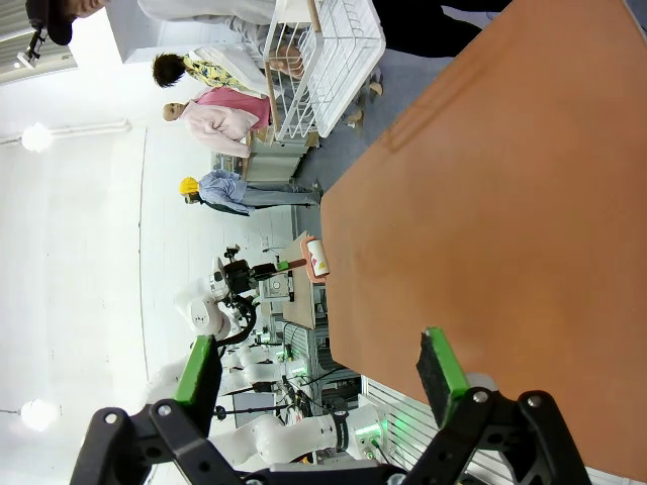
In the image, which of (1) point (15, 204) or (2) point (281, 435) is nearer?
(2) point (281, 435)

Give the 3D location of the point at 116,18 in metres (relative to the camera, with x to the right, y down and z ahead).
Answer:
(-1.631, -1.817, 2.133)

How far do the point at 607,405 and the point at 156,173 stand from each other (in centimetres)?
426.5

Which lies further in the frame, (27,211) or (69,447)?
(27,211)

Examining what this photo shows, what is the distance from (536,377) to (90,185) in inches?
171.83

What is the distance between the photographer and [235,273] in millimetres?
1018

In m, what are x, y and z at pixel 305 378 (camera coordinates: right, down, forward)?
(-0.112, 0.784, 2.134)

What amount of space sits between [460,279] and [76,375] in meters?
4.058

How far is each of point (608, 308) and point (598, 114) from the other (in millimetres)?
207

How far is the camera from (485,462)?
497mm

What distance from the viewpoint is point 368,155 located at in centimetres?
91.9

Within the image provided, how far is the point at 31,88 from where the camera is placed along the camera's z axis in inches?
102.62

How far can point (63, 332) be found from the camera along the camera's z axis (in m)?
3.160

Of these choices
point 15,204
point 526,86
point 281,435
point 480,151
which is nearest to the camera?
point 526,86

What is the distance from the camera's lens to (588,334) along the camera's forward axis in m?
0.323

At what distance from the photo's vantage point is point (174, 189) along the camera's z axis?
12.536 feet

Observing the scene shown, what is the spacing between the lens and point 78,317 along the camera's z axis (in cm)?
324.8

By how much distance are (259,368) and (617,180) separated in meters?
2.526

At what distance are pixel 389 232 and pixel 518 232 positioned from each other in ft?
1.304

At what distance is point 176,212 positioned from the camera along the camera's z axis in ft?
12.418

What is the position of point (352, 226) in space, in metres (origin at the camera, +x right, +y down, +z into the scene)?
(0.081, -0.066, 1.050)

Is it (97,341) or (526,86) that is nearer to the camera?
(526,86)

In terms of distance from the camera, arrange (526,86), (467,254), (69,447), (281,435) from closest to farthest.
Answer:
(526,86), (467,254), (281,435), (69,447)
